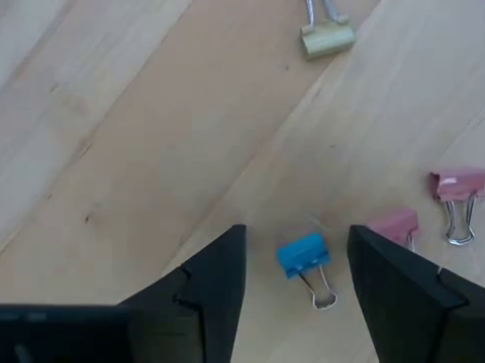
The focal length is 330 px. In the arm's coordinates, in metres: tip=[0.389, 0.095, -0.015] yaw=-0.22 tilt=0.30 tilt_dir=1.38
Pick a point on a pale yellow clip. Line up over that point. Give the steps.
Pale yellow clip: at (326, 39)
Where the gripper would land: (289, 241)
Offset right in the picture ≈ 0.009 m
Offset up in the picture ≈ 0.060 m
Picture right, in the arm's axes = (cos(yaw), sin(yaw)) = (cos(-0.22), sin(-0.22)) = (0.976, -0.218)
Picture up, in the arm's axes = (-sin(yaw), cos(yaw)) = (0.218, 0.976)
Move = offset right × picture right + offset up × picture up = 0.009 × (0.976, -0.218) + 0.060 × (0.218, 0.976) = (0.022, 0.057) m
New position = tip + move = (0.389, 0.095) + (0.022, 0.057) = (0.411, 0.152) m
Distance to move = √(0.022² + 0.057²) = 0.061 m
Lined up before the move (within 0.02 m)? 0.061 ≥ 0.02, so no
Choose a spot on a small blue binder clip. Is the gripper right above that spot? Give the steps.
Small blue binder clip: at (302, 255)
Where the gripper would land: (289, 241)
Offset right in the picture ≈ 0.002 m
Offset up in the picture ≈ -0.002 m
Picture right, in the arm's axes = (cos(yaw), sin(yaw)) = (cos(-0.22), sin(-0.22)) = (0.976, -0.218)
Picture up, in the arm's axes = (-sin(yaw), cos(yaw)) = (0.218, 0.976)
Move = offset right × picture right + offset up × picture up = 0.002 × (0.976, -0.218) + (-0.002) × (0.218, 0.976) = (0.002, -0.002) m
New position = tip + move = (0.389, 0.095) + (0.002, -0.002) = (0.391, 0.093) m
Distance to move = √(0.002² + (-0.002)²) = 0.003 m
Lined up (within 0.02 m)? 0.003 < 0.02, so yes
